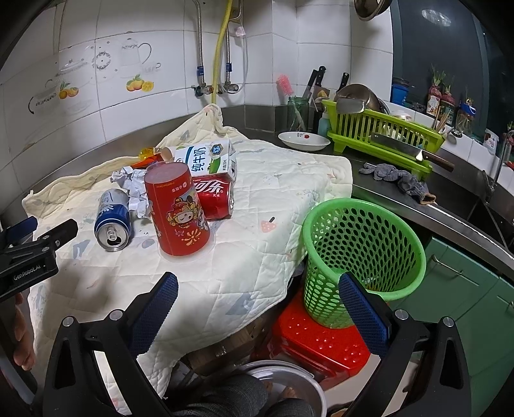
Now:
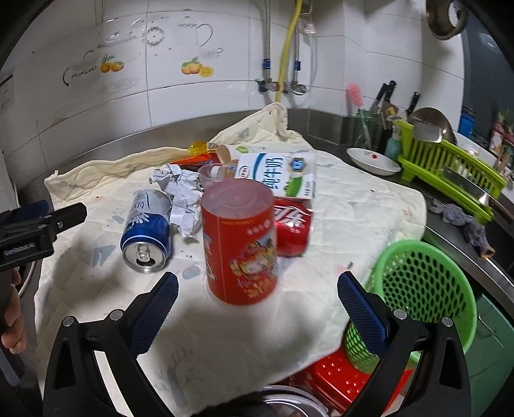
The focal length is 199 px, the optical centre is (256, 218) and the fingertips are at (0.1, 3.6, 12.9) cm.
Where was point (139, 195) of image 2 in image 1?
[104, 194]
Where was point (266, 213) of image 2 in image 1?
[183, 177]
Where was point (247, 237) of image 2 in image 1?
[172, 194]
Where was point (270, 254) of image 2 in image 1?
[193, 207]
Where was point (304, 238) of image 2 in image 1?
[226, 201]
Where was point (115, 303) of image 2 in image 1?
[94, 279]
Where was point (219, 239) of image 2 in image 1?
[157, 201]
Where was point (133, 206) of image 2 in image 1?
[100, 203]
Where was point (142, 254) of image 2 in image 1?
[111, 233]
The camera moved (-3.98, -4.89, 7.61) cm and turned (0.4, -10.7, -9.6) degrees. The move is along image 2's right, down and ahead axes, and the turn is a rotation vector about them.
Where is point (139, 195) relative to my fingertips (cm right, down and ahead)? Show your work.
Match in image 1: (104, 194)
Lens distortion: too large to triangulate
Depth ~ 24.9 cm
Right of the camera ~ -16.9 cm
Down from the camera ~ -3.2 cm
From the fingertips = (right, down, depth) - fingertips = (-16.9, -3.2, 24.9) - (0.1, 3.6, 12.9) = (-17.0, -6.8, 12.0) cm
Between the fingers? no
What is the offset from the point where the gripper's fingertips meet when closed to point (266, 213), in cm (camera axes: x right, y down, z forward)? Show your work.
Match in image 1: (183, 177)
Lens distortion: too large to triangulate
Depth ~ 13.8 cm
Right of the camera = (x - centre x) * depth / focal length = (266 - 256) * 13.8 / 199 = 0.7 cm
Down from the camera = (y - centre y) * depth / focal length = (213 - 218) * 13.8 / 199 = -0.3 cm
From the fingertips = (right, down, depth) - fingertips = (0.7, -0.3, 13.8) - (0.1, 3.6, 12.9) = (0.6, -3.9, 0.9) cm
Between the fingers? no
